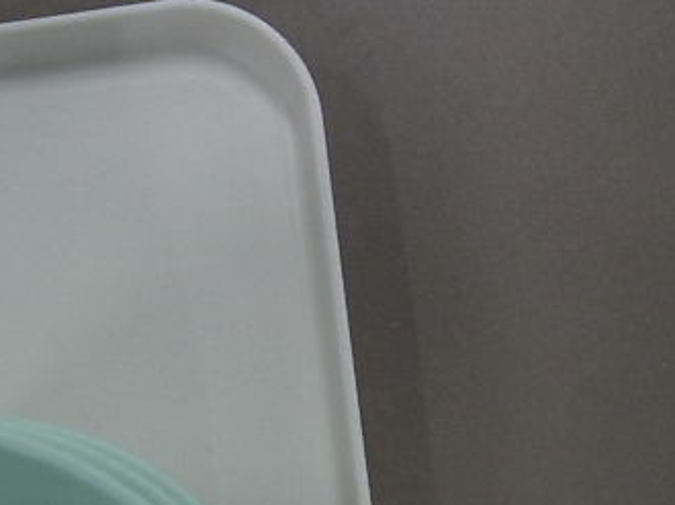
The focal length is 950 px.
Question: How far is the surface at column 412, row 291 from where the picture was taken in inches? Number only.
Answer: 9.6

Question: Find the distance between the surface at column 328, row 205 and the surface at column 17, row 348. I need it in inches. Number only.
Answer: 3.5

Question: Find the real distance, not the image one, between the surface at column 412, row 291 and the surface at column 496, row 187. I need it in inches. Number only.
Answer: 1.3

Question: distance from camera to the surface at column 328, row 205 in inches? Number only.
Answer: 9.4

